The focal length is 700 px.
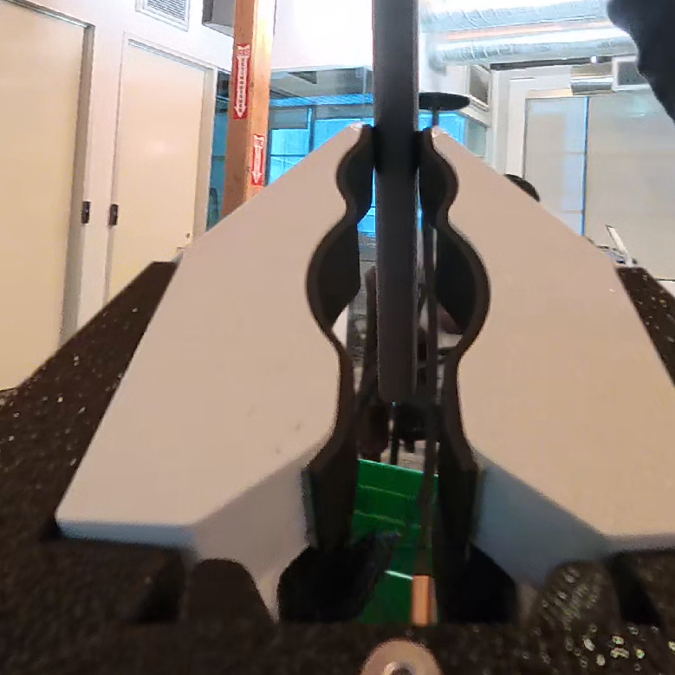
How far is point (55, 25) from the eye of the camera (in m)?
4.35

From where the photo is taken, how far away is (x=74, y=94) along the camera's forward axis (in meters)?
4.57

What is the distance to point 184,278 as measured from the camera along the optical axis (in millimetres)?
94

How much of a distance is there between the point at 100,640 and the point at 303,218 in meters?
0.06

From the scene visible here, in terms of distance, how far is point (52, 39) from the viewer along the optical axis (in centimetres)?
434.2

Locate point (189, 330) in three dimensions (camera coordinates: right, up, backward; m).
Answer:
(-0.017, 0.002, -0.087)

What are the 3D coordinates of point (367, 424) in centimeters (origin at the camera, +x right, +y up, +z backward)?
(12.0, -26.4, -260.4)

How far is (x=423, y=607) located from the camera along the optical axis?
52.1 centimetres

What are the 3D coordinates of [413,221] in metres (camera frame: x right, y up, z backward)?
(0.015, 0.025, -0.136)

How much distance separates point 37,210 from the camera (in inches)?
177.79

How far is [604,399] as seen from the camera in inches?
3.02

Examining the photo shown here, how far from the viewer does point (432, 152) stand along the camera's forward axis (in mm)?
116

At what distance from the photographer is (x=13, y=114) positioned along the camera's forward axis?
4241mm
